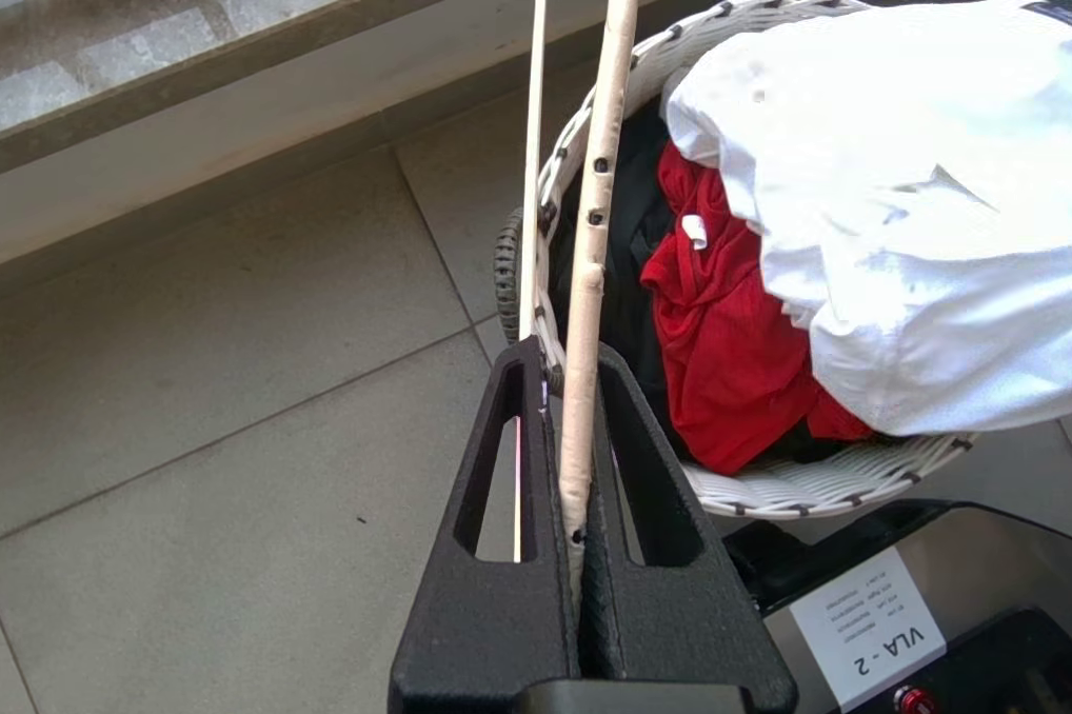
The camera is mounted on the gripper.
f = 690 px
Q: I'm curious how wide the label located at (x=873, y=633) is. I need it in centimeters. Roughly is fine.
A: 10
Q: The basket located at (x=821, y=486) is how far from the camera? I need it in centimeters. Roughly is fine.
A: 49
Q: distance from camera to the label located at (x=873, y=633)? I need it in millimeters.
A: 536
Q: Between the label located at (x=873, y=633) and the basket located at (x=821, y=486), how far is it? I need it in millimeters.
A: 146
